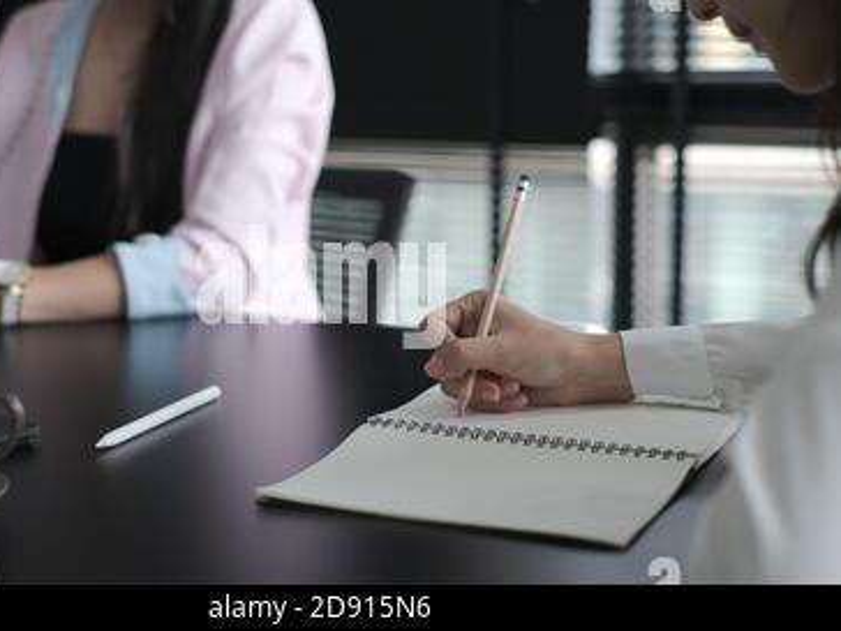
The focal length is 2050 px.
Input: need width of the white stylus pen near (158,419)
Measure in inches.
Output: 0.4 inches.
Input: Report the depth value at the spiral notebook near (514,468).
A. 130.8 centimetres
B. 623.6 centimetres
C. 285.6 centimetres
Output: A
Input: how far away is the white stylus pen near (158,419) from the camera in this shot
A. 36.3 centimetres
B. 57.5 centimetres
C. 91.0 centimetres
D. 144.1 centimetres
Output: D
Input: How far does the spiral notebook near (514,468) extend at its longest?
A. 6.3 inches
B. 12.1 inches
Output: B
